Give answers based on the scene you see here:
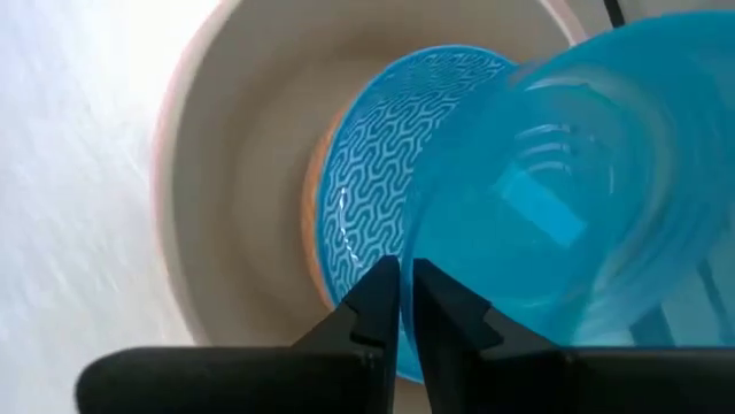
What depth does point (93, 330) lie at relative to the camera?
0.17 metres

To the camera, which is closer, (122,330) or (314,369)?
(314,369)

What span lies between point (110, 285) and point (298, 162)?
10.8 cm

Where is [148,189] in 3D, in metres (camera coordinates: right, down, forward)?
(-0.110, -0.010, 0.185)

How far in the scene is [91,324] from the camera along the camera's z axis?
0.17 meters

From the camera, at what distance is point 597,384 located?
3.5 cm

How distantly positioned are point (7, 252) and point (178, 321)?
0.08m

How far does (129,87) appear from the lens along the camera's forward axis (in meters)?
0.19

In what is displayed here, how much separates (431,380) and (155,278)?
6.29 inches

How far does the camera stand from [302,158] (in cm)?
19.3

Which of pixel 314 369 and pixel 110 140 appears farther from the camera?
pixel 110 140

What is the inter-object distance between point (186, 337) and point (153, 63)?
0.460 feet

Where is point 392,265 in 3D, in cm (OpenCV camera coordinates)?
(0.6, 1.5, 9.6)

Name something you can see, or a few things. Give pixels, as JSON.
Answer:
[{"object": "grey-beige bowl", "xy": [240, 173]}, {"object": "light blue patterned bowl", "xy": [368, 173]}, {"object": "teal-cyan bowl", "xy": [564, 197]}]

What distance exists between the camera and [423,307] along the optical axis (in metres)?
0.08

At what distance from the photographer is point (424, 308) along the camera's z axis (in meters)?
0.08

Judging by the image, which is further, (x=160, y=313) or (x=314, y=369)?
(x=160, y=313)

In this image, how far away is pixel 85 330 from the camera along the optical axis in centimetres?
17.3
